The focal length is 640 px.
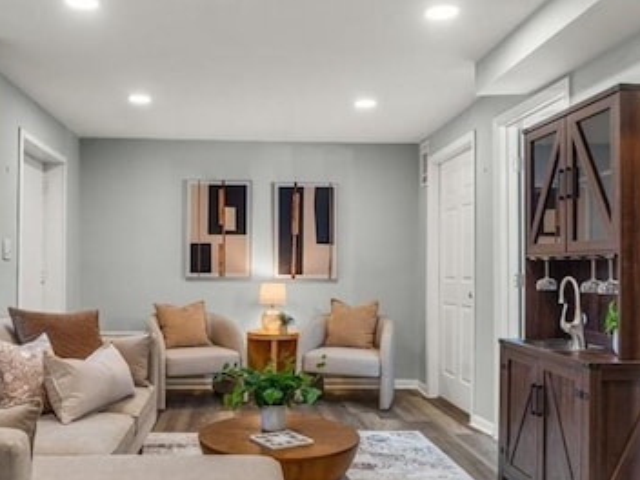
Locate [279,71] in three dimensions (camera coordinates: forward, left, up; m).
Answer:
(4.17, 0.27, 1.07)

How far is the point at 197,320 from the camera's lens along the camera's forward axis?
18.8ft

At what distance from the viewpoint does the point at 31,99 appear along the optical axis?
183 inches

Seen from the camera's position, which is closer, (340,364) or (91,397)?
(91,397)

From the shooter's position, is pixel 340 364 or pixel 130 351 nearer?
pixel 130 351

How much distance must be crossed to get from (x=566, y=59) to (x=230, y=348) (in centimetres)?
368

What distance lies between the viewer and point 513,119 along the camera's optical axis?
174 inches

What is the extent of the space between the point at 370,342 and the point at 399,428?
1183mm

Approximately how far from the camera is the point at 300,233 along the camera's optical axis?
631cm

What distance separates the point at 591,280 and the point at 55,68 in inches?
132

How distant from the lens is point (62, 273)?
544 cm

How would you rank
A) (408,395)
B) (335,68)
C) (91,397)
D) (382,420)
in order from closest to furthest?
(91,397)
(335,68)
(382,420)
(408,395)

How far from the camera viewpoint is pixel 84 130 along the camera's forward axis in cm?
575

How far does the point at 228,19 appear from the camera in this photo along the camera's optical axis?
10.8 ft

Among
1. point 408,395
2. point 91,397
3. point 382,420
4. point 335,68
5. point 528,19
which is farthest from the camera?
point 408,395

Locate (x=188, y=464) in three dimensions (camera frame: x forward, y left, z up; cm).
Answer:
(203, 44, -75)

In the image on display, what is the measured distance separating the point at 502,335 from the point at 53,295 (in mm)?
3664

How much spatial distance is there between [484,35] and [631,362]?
1896 millimetres

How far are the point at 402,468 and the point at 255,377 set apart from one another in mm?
1304

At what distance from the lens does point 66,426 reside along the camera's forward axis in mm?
2613

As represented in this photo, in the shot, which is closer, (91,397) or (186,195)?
(91,397)

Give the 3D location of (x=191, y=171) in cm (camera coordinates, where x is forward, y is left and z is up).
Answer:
(624, 127, 66)

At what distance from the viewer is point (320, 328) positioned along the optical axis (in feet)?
19.6
